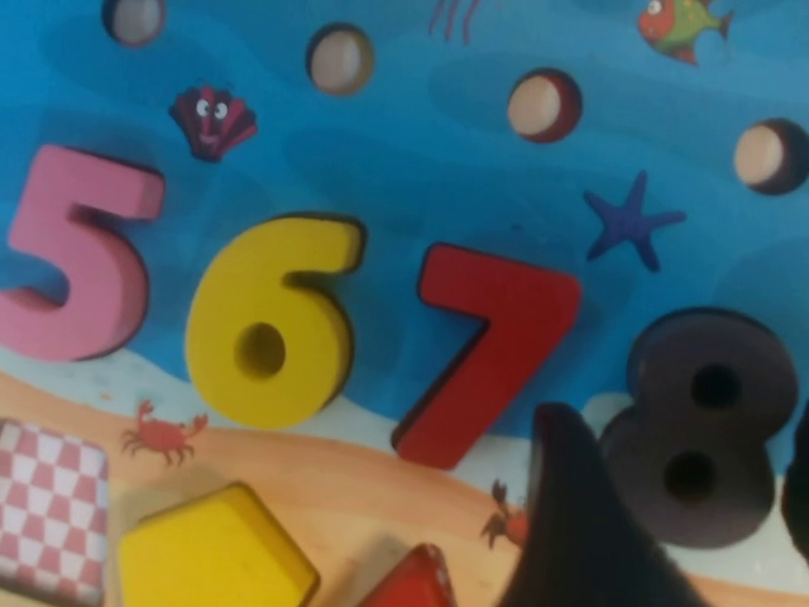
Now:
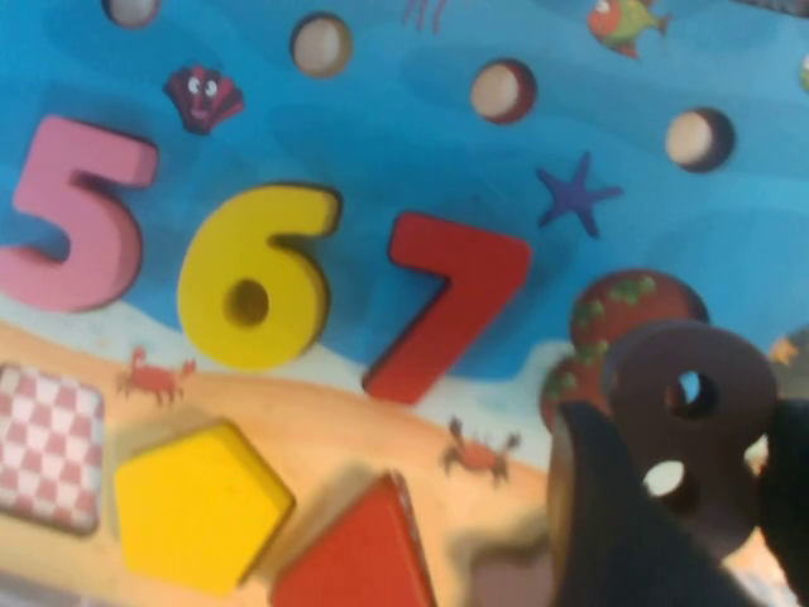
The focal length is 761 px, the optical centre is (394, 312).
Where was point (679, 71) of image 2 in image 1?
[749, 78]
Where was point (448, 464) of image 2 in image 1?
[491, 536]
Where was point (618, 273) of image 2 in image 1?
[686, 311]
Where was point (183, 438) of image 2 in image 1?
[193, 502]
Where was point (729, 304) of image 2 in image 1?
out of view
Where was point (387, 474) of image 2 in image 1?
[422, 548]
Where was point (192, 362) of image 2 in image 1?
[204, 417]
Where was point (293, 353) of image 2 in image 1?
[313, 408]
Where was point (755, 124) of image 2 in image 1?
out of view
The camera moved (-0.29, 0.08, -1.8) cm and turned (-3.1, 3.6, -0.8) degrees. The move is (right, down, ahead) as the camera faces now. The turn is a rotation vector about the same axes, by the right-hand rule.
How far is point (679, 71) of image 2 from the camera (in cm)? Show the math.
Match in image 1: (749, 78)
Lens distortion: small
With the camera's turn undone = (749, 78) rotated by (3.1, -3.6, 0.8) degrees = (702, 44)
Parallax in y = 44 − 71 = -27 px
Pixels from centre = 44 − 312 = -268 px
Depth = (focal length × move down − pixels from centre × move ahead) ÷ parallax = (761 × 0.08 − (-268) × (-1.8)) ÷ (-27) = (60.88 − 482.4) ÷ (-27) = -421.52 ÷ (-27) = 15.6 cm
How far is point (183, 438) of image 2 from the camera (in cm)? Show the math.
Match in image 1: (193, 502)
Lens distortion: small
With the camera's turn undone = (193, 502) rotated by (3.1, -3.6, 0.8) degrees = (141, 459)
Parallax in x = 141 − 183 = -42 px
Pixels from centre = 141 − 394 = -253 px
Depth = (focal length × move right − pixels from centre × move ahead) ÷ parallax = (761 × (-0.29) − (-253) × (-1.8)) ÷ (-42) = (-220.69 − 455.4) ÷ (-42) = -676.09 ÷ (-42) = 16.1 cm
